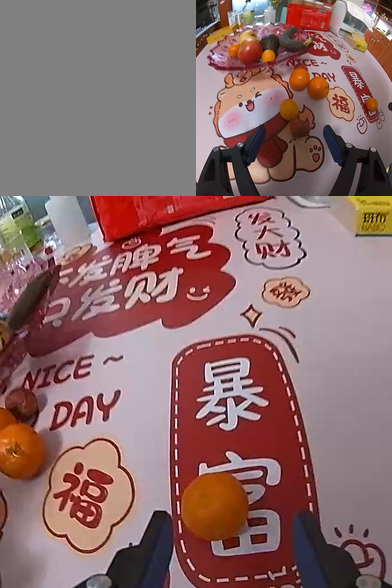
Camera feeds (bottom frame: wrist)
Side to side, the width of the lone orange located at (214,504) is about 3.8 centimeters.
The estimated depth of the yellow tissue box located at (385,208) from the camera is 33.5 centimeters.
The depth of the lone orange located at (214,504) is 17.9 centimeters.
